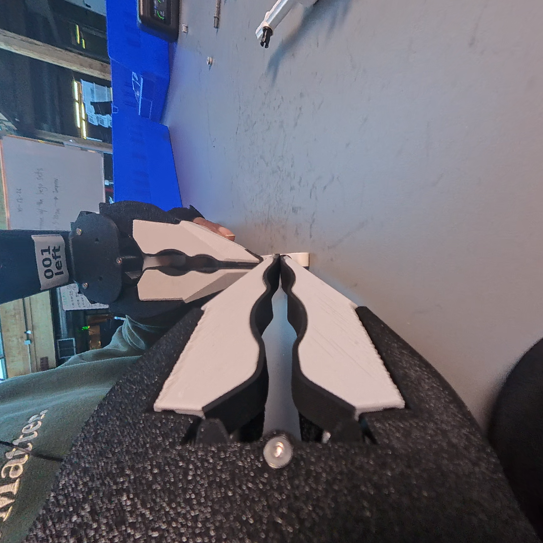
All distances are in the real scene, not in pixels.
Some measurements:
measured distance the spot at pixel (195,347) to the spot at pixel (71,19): 767 centimetres
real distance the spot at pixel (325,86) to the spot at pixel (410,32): 5 centimetres
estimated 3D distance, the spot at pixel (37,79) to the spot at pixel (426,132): 730 centimetres
